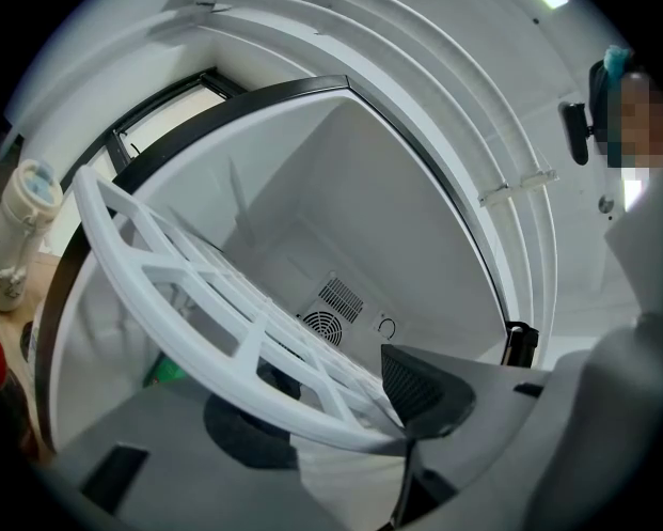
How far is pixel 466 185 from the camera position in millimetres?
622

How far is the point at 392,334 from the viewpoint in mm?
318

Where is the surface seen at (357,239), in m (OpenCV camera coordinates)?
(0.037, -0.037, 0.227)

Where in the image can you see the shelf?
(173, 277)

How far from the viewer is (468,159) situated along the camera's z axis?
52.3 centimetres

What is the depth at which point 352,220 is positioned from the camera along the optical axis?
0.655 feet

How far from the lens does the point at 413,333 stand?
307mm

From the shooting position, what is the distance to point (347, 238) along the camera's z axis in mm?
241

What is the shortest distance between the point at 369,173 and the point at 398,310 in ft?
0.904

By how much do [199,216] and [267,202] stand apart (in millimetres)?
74

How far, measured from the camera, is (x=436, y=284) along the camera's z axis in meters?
0.187

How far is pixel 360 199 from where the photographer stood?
6.45 inches

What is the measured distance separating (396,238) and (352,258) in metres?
0.111

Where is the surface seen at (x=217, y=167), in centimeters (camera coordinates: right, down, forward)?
(-6.0, -5.1, 6.6)

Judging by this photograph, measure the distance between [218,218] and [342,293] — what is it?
0.760 feet

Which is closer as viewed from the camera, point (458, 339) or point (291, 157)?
point (291, 157)

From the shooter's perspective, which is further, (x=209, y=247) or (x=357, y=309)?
(x=357, y=309)

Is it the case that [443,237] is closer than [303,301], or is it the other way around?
[443,237]
